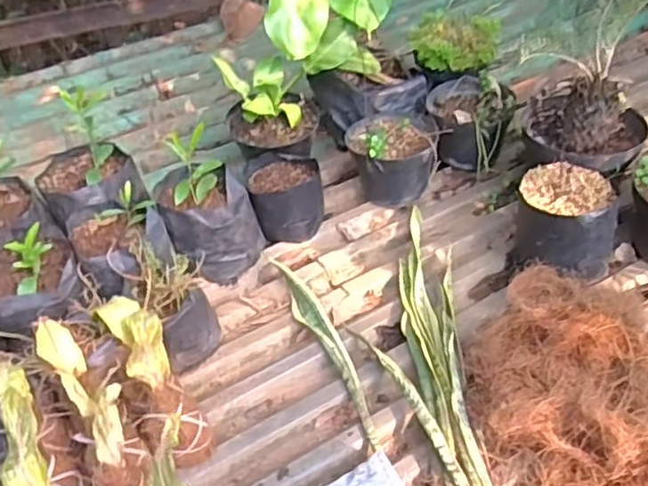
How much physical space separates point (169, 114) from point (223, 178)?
468 millimetres

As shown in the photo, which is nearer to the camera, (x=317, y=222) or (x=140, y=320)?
(x=140, y=320)

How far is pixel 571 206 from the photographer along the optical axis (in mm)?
980

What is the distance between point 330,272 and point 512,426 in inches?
17.59

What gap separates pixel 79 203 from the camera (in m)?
1.079

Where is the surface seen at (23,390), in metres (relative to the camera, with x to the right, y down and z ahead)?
(-0.364, 0.181, 0.818)

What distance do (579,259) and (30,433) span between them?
0.793m

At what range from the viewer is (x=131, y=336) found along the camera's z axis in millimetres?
876

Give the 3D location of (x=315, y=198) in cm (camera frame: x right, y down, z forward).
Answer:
(-1.3, -7.8, 115.9)

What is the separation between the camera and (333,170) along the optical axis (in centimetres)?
134.0

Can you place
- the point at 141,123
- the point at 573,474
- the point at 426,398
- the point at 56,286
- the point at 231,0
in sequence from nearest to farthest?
1. the point at 573,474
2. the point at 426,398
3. the point at 56,286
4. the point at 141,123
5. the point at 231,0

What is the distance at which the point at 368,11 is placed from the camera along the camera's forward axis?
3.669 ft

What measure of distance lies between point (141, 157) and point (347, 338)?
0.663 meters

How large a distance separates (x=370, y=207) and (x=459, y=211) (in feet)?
0.555

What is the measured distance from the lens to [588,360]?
801mm

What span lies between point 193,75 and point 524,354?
113.8cm

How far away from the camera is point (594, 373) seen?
0.788 m

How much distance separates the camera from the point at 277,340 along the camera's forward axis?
3.435 ft

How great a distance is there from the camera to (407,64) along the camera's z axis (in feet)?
4.414

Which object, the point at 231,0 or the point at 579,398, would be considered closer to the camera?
the point at 579,398

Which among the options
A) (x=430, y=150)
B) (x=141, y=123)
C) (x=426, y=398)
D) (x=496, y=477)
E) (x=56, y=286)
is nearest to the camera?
(x=496, y=477)

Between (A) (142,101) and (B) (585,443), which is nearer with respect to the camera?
(B) (585,443)

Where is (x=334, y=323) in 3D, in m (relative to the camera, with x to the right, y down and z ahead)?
(0.018, 0.132, 1.052)
